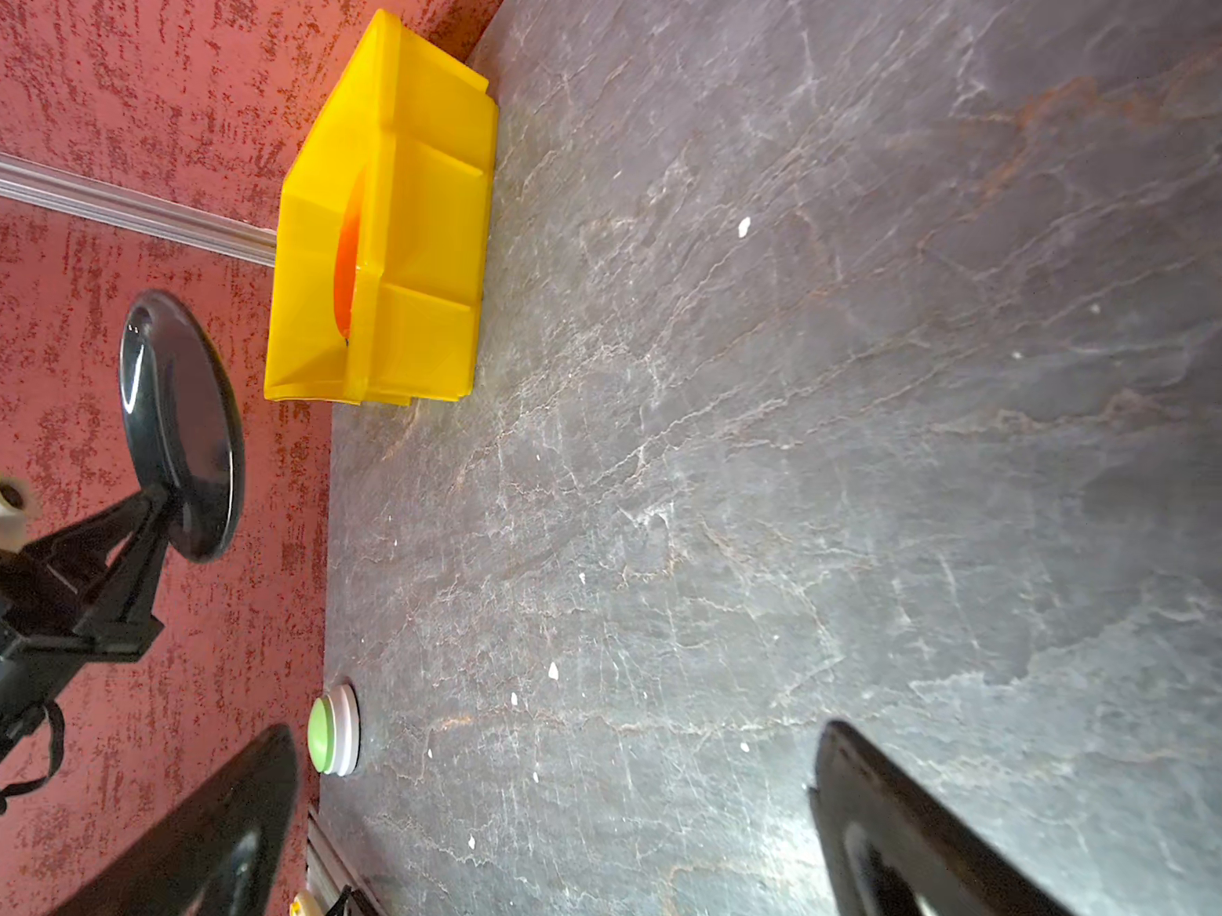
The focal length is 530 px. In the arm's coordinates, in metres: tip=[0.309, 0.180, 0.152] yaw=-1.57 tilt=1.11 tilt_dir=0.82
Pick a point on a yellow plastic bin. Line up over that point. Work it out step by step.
Yellow plastic bin: at (386, 201)
Spot straight below the gripper: (891, 670)
Offset right in the picture ≈ -0.226 m
Offset up in the picture ≈ 0.251 m
Picture right, in the arm's axes = (cos(yaw), sin(yaw)) = (cos(-1.57), sin(-1.57)) = (0.001, -1.000)
Picture up, in the arm's axes = (-sin(yaw), cos(yaw)) = (1.000, 0.001)
Move = offset right × picture right + offset up × picture up = -0.226 × (0.001, -1.000) + 0.251 × (1.000, 0.001) = (0.251, 0.226) m
Target = tip + move = (0.309, 0.180) + (0.251, 0.226) = (0.560, 0.406) m
Distance to move = √(0.251² + 0.226²) = 0.338 m
Lined up already (within 0.02 m)? 0.338 ≥ 0.02, so no
